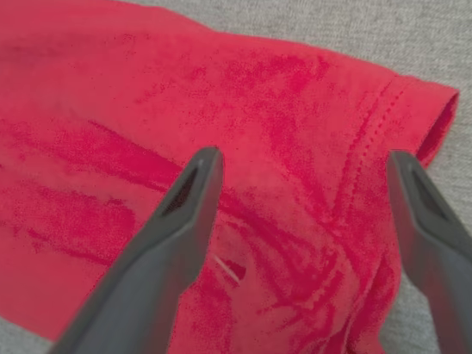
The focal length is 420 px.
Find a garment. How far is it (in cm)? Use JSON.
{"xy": [45, 96], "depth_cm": 18.7}
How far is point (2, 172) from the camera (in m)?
0.190
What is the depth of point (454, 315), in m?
0.069
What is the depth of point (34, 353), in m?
0.169
